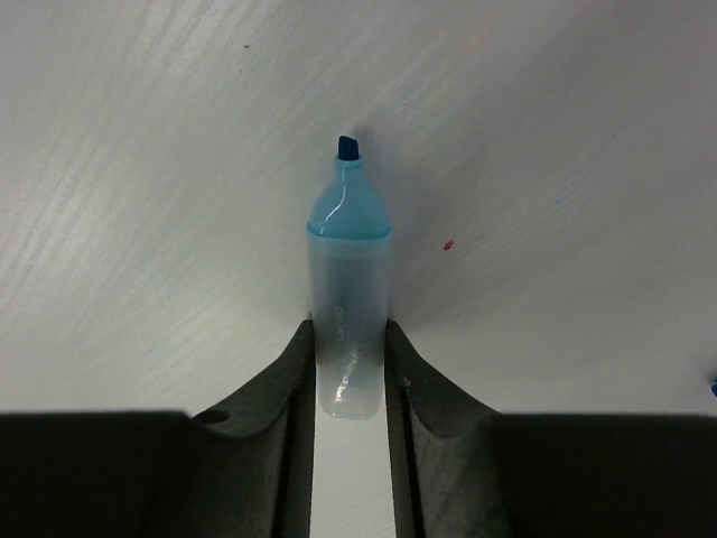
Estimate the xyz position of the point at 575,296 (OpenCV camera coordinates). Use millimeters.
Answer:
(68, 8, 136)

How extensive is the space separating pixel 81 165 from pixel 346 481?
176mm

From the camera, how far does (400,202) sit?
12.1 centimetres

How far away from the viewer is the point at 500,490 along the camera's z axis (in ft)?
0.131

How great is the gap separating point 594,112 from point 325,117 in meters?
0.064

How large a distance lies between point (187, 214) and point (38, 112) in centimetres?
4.4

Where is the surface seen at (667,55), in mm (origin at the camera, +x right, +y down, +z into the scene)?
(68, -47, 95)

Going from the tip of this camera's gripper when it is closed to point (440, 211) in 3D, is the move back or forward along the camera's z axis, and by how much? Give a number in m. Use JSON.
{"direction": "back", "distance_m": 0.027}

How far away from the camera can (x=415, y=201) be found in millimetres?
120

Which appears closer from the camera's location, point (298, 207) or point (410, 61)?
point (410, 61)

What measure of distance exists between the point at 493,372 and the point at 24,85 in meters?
0.165

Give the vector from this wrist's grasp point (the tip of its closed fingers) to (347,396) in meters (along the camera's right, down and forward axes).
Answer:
(-0.001, 0.023, 0.002)

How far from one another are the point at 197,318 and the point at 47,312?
56 mm

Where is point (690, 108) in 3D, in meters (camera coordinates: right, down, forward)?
(0.078, -0.038, 0.101)

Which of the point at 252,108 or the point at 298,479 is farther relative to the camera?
the point at 252,108

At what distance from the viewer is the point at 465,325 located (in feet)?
0.480

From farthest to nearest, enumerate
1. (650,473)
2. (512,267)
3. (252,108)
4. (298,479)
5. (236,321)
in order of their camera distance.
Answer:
(236,321) > (512,267) > (252,108) > (298,479) > (650,473)

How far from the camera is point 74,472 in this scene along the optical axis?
0.032 metres

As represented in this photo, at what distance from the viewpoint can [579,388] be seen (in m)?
0.161

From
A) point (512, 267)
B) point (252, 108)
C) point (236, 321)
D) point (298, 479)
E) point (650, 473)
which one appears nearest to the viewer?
point (650, 473)

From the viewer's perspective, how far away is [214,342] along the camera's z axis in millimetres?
159

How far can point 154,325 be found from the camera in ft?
0.512

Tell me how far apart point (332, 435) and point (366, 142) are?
0.428 ft

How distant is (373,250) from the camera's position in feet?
0.391

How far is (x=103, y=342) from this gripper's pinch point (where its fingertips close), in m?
0.095

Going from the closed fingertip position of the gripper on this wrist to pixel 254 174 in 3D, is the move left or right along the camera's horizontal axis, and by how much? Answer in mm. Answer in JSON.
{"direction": "left", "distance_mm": 26}

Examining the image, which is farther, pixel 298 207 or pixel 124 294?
pixel 124 294
